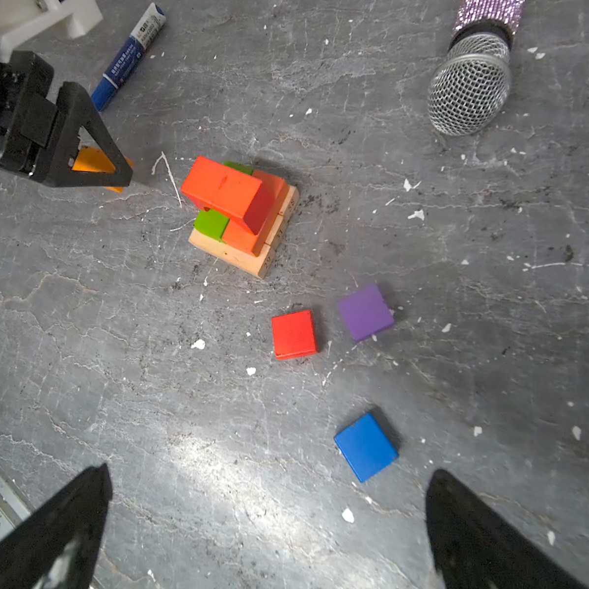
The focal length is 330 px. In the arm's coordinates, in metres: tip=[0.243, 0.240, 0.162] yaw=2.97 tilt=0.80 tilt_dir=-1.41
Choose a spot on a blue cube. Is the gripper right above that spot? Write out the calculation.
Blue cube: at (365, 447)
Spot straight below the gripper: (331, 431)
Error right in the picture ≈ 0.023 m
Error up in the picture ≈ -0.007 m
Picture right, in the arm's axes = (cos(yaw), sin(yaw)) = (cos(2.97), sin(2.97)) = (-0.985, 0.171)
Picture up, in the arm's axes = (-sin(yaw), cos(yaw)) = (-0.171, -0.985)
Move = error right × picture right + error up × picture up = 0.023 × (-0.985, 0.171) + (-0.007) × (-0.171, -0.985) = (-0.021, 0.011) m
New position = tip + move = (0.243, 0.240) + (-0.021, 0.011) = (0.222, 0.251) m
Distance to move = √((-0.021)² + 0.011²) = 0.024 m
Lined up (within 0.02 m)? 0.024 ≥ 0.02, so no
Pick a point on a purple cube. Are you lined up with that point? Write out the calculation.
Purple cube: at (365, 310)
Spot straight below the gripper: (331, 431)
Error right in the picture ≈ 0.030 m
Error up in the picture ≈ 0.075 m
Picture right, in the arm's axes = (cos(yaw), sin(yaw)) = (cos(2.97), sin(2.97)) = (-0.985, 0.171)
Picture up, in the arm's axes = (-sin(yaw), cos(yaw)) = (-0.171, -0.985)
Move = error right × picture right + error up × picture up = 0.030 × (-0.985, 0.171) + 0.075 × (-0.171, -0.985) = (-0.042, -0.069) m
New position = tip + move = (0.243, 0.240) + (-0.042, -0.069) = (0.201, 0.171) m
Distance to move = √((-0.042)² + (-0.069)²) = 0.081 m
Lined up (within 0.02 m)? 0.081 ≥ 0.02, so no
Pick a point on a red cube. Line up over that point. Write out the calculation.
Red cube: at (293, 334)
Spot straight below the gripper: (331, 431)
Error right in the picture ≈ -0.022 m
Error up in the picture ≈ 0.063 m
Picture right, in the arm's axes = (cos(yaw), sin(yaw)) = (cos(2.97), sin(2.97)) = (-0.985, 0.171)
Picture up, in the arm's axes = (-sin(yaw), cos(yaw)) = (-0.171, -0.985)
Move = error right × picture right + error up × picture up = -0.022 × (-0.985, 0.171) + 0.063 × (-0.171, -0.985) = (0.011, -0.066) m
New position = tip + move = (0.243, 0.240) + (0.011, -0.066) = (0.254, 0.174) m
Distance to move = √(0.011² + (-0.066)²) = 0.067 m
Lined up before the move (within 0.02 m)? 0.067 ≥ 0.02, so no
